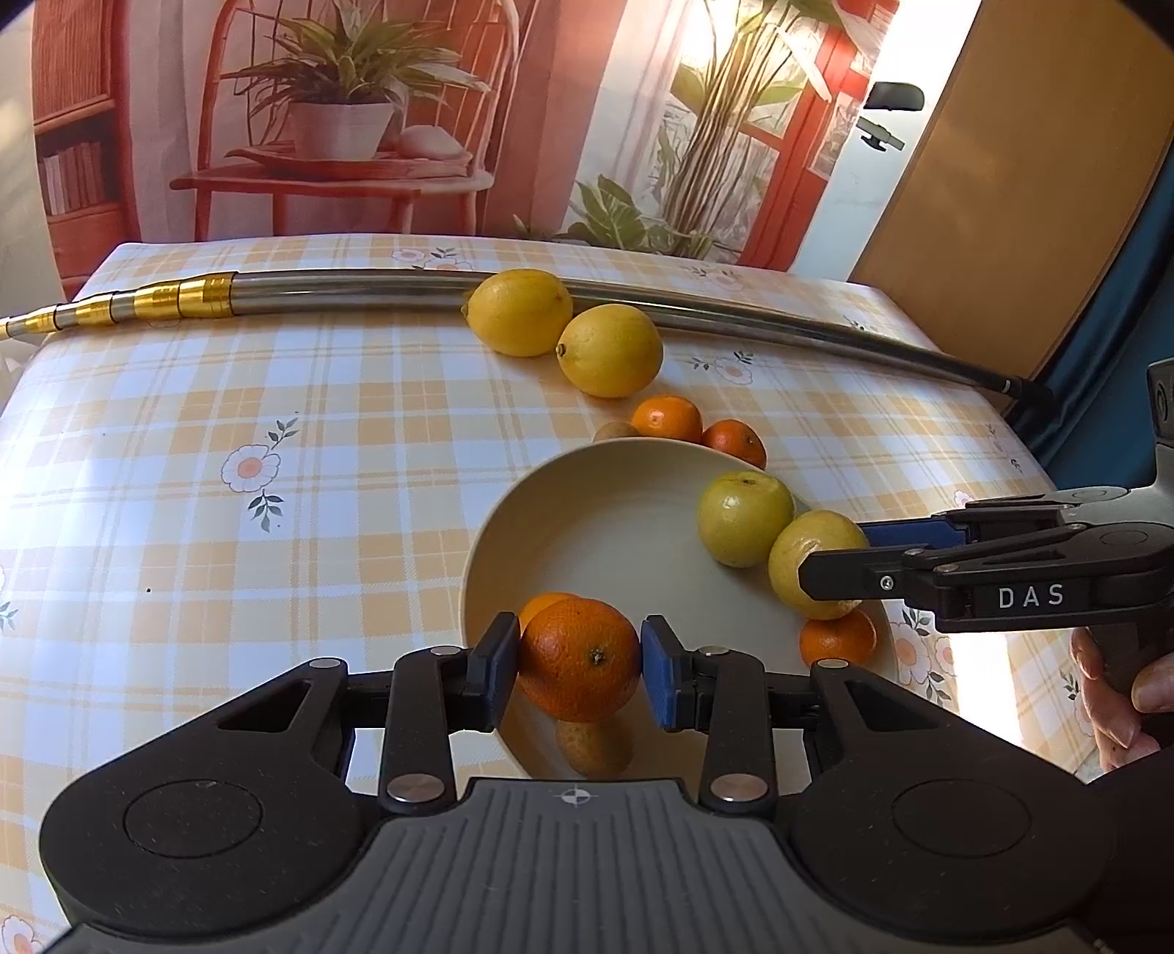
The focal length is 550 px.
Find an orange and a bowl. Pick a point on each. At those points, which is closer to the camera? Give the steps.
Orange: at (580, 650), depth ≈ 13.3 cm
Bowl: at (601, 521), depth ≈ 25.8 cm
Compare the depths: 13.3 < 25.8
Closer: orange
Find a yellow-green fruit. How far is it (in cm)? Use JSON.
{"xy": [519, 312], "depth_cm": 29.8}
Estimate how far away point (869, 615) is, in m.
0.228
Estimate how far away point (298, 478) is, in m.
0.239
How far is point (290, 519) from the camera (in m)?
0.224
